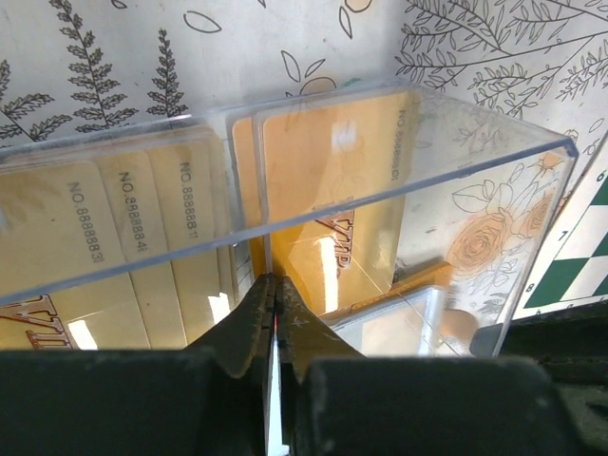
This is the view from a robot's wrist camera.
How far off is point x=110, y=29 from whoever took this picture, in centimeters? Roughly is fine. 10 centimeters
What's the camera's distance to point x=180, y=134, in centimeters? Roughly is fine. 12 centimeters
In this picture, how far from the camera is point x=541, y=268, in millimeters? 248 millimeters
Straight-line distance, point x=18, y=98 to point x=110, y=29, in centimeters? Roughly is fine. 3 centimeters
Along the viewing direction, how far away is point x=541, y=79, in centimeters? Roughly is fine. 17 centimeters
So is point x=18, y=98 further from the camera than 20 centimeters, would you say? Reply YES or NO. NO
